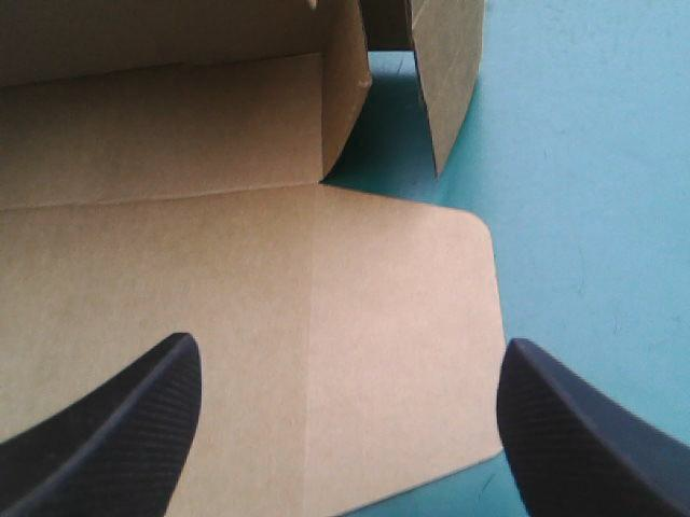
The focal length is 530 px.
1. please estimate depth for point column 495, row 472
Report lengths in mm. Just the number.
238
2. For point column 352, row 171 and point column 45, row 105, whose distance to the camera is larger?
point column 45, row 105
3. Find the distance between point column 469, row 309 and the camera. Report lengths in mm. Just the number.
272
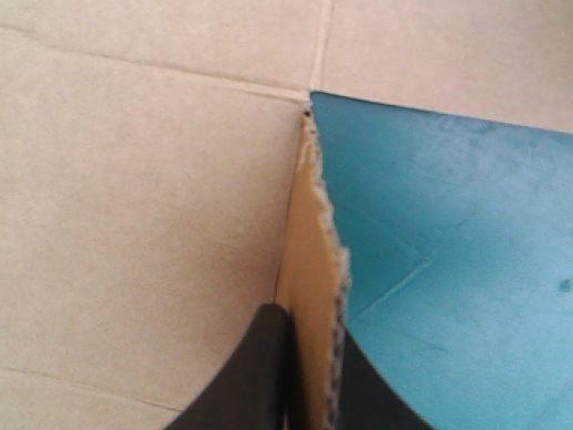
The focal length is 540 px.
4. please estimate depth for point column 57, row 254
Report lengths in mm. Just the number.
158
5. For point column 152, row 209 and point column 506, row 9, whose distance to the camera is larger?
point column 152, row 209
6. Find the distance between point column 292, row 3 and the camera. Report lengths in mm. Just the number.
137
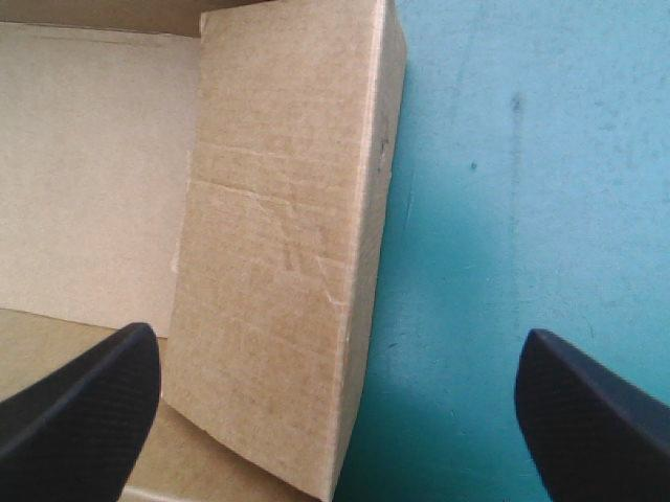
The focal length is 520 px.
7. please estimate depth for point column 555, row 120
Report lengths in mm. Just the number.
263
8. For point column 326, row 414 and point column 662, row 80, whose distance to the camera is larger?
point column 662, row 80
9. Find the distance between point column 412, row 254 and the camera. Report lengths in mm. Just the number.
280
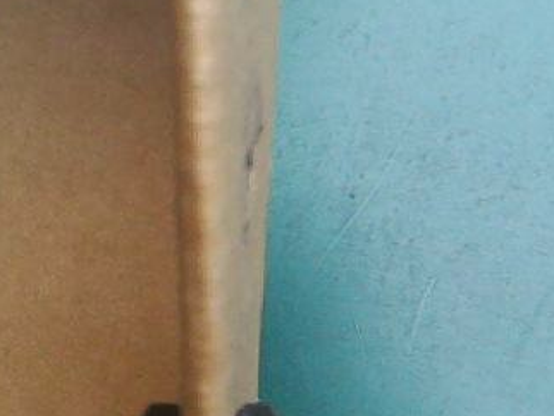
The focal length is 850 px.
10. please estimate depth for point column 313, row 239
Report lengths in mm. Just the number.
366
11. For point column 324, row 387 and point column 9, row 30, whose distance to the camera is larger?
point column 324, row 387
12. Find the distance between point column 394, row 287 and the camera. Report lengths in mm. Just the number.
359
